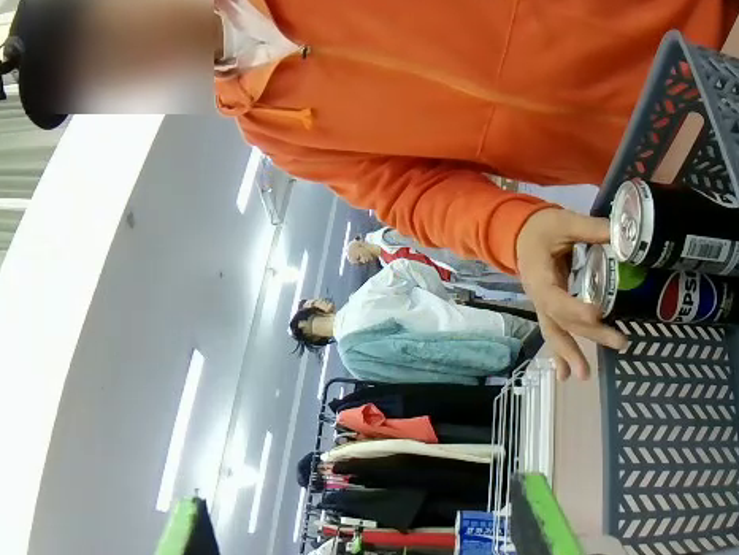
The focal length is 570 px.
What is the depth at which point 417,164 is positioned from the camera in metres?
0.668

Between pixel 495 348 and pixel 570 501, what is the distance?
3.646 feet

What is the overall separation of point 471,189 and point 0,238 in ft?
8.844

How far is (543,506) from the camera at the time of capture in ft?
0.396

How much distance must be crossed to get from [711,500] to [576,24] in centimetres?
45.5

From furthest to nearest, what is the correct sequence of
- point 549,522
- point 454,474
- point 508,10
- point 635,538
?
point 454,474 → point 508,10 → point 635,538 → point 549,522

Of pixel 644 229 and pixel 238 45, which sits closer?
pixel 644 229

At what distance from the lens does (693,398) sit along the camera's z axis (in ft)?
1.317

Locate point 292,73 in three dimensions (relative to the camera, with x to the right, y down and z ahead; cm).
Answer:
(-8.2, -21.8, 58.6)

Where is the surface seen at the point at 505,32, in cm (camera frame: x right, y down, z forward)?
(13.4, -24.5, 52.7)

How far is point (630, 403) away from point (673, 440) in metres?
0.046

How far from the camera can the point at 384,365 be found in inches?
77.92

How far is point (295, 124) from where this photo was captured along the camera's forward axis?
2.008 feet

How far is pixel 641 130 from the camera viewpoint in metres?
0.387

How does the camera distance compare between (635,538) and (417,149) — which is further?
(417,149)

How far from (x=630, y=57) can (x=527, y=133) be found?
0.469ft

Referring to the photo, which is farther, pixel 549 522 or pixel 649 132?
pixel 649 132

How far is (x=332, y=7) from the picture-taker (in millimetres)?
534

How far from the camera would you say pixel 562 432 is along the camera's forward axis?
3.234 ft

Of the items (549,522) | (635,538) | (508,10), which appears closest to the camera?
(549,522)

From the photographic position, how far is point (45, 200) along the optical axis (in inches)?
92.34

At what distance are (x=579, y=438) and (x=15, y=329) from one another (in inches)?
86.08

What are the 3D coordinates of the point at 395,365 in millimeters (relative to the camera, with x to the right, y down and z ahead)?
(91, 305, 1977)
